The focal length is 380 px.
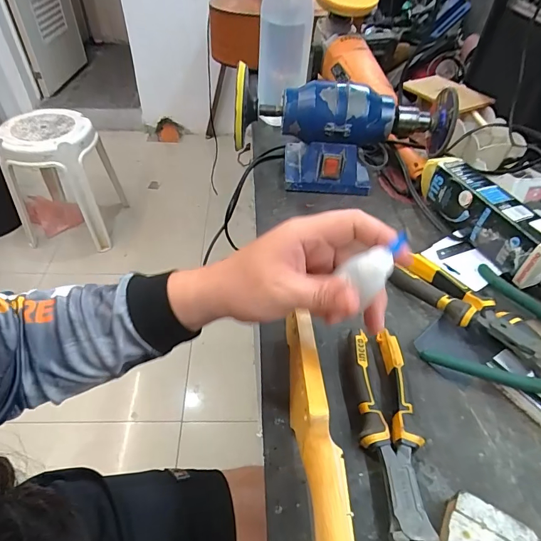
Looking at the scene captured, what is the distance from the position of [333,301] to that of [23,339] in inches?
11.16

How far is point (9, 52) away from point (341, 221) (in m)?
2.795

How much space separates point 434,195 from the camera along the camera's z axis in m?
0.575

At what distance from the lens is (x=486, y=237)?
50.8 centimetres

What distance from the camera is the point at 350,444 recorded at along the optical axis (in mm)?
347

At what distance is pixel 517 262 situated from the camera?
18.59 inches

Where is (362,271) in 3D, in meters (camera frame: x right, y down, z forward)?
(0.062, 0.001, 0.262)

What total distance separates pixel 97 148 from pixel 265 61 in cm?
106.7

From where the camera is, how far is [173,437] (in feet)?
3.590

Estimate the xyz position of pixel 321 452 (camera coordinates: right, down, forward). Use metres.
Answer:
(0.037, 0.135, 0.275)

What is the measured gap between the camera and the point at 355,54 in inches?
30.36

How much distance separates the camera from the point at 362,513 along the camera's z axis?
30.8 centimetres

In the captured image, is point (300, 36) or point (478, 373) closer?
point (478, 373)

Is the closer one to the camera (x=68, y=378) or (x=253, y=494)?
(x=68, y=378)

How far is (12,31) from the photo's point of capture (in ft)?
7.366

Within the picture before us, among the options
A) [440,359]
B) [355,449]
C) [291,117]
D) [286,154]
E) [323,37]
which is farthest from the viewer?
[323,37]

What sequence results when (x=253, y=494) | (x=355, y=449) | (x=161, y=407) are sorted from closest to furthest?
(x=355, y=449), (x=253, y=494), (x=161, y=407)

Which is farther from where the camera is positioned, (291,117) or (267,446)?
(291,117)

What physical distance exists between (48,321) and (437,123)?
0.595 meters

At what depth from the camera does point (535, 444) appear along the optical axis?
0.353 metres

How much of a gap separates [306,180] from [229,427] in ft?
2.613

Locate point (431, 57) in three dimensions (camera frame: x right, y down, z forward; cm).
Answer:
(36.3, -47.7, 90.7)

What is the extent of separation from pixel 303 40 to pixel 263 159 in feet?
0.744
